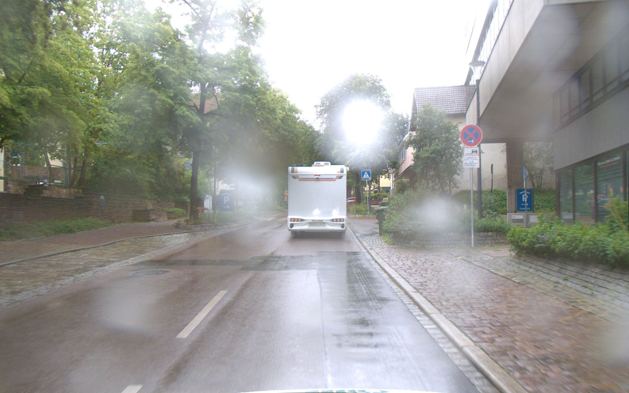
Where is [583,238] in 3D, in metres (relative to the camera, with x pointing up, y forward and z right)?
(-0.68, 8.37, 4.18)

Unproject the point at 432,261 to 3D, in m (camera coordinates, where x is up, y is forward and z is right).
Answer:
(-1.50, 12.22, 2.60)

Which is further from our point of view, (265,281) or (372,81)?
(372,81)

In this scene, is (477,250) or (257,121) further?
(257,121)

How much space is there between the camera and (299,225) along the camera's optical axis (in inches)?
764

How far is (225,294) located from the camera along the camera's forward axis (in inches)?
328

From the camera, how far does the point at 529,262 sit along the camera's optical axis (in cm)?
1029

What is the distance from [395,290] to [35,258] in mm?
9437

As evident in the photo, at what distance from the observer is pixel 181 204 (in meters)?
37.2

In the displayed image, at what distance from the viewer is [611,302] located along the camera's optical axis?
6980mm

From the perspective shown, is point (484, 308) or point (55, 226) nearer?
point (484, 308)

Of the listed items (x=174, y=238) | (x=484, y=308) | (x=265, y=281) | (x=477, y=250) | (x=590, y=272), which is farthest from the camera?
(x=174, y=238)

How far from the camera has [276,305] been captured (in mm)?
7412

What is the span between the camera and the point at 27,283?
9.78 metres

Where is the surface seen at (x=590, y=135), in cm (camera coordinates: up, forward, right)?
(182, 1760, 900)

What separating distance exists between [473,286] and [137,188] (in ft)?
84.0

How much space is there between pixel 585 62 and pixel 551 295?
1280cm

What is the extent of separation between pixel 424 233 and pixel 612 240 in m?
7.93

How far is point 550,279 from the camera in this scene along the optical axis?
350 inches

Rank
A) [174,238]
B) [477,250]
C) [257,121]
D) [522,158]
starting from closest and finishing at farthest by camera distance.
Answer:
[477,250] < [174,238] < [257,121] < [522,158]

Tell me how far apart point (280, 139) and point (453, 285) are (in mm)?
43224

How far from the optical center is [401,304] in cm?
755

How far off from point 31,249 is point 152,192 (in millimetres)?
20395
